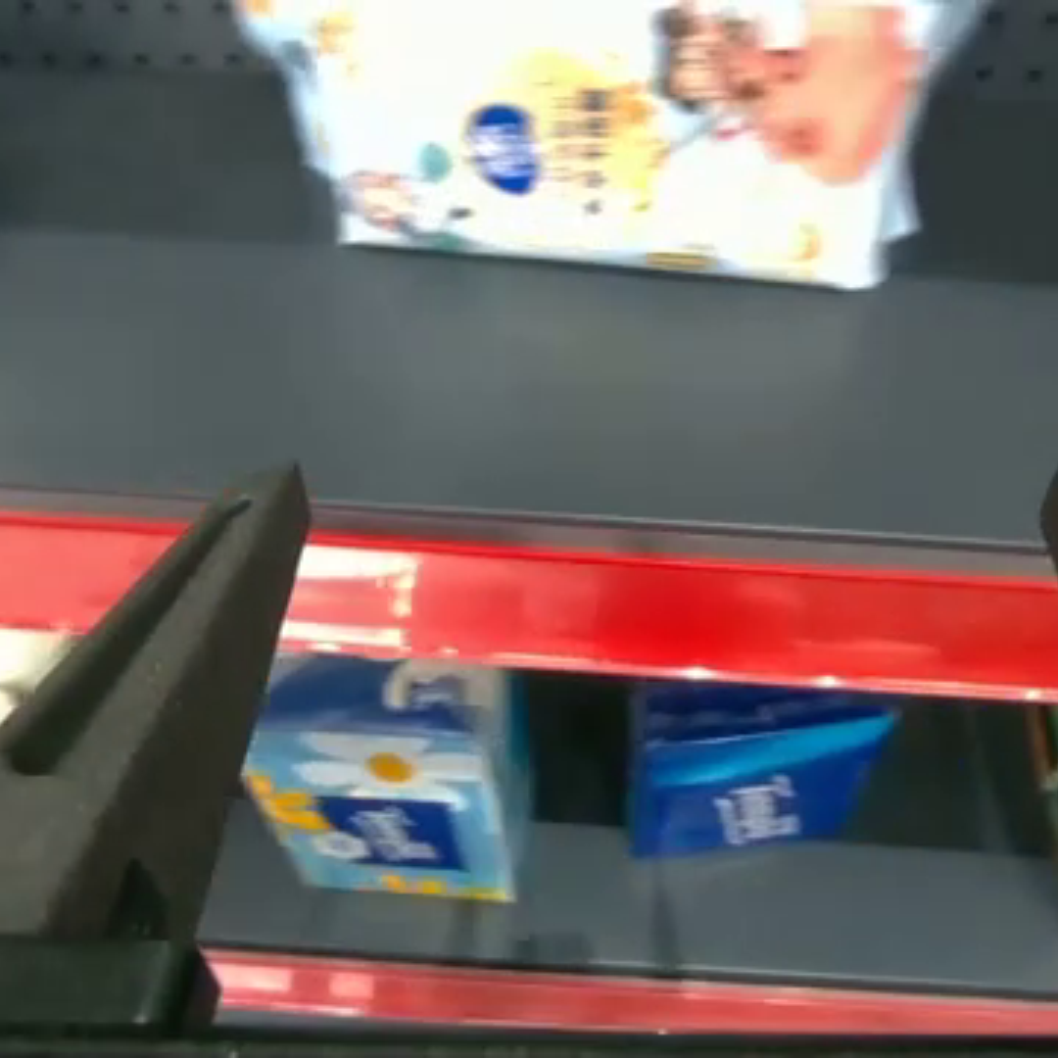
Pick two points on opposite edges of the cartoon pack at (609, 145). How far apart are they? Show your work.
True span: about 21.4 cm
Edges: (307, 145), (906, 145)
Apparent span = 906 - 307 = 599 px
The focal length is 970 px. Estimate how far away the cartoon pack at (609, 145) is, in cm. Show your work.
Distance = focal length * true span / apparent span = 970 * 21.4 / 599 = 34.7 cm
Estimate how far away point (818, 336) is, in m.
0.347
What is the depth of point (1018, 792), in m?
0.673
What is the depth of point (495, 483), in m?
0.297
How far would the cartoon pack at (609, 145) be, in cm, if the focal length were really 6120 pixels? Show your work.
Distance = focal length * true span / apparent span = 6120 * 21.4 / 599 = 218.6 cm
